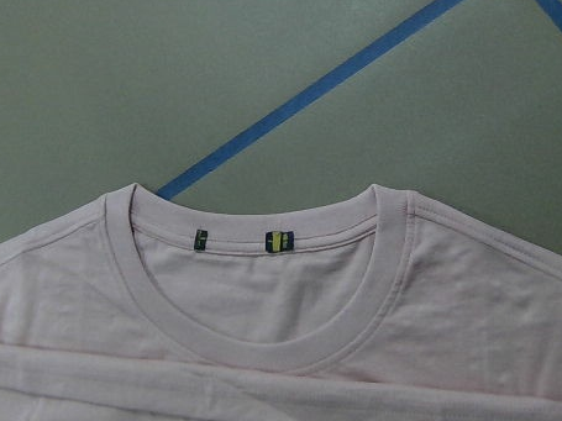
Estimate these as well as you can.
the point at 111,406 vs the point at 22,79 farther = point at 22,79
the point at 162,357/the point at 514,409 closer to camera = point at 514,409
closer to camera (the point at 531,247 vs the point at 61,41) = point at 531,247
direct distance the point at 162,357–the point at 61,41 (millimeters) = 230
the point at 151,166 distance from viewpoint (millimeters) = 368
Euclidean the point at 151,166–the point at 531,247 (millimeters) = 231
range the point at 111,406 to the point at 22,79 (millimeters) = 233
